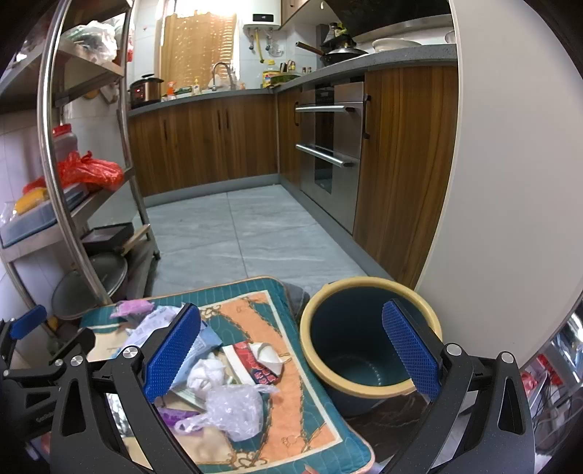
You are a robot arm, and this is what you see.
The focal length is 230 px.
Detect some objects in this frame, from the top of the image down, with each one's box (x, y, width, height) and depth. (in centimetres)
1. black frying pan: [296, 42, 72, 24], 88.8 cm
2. rice cooker: [129, 74, 35, 35], 114.7 cm
3. stainless steel oven: [296, 82, 68, 152], 83.8 cm
4. light blue plastic packaging: [171, 321, 52, 67], 32.8 cm
5. white crumpled tissue: [187, 353, 39, 47], 24.8 cm
6. clear plastic bag: [175, 384, 104, 58], 20.9 cm
7. purple plastic wrapper: [157, 407, 45, 26], 20.3 cm

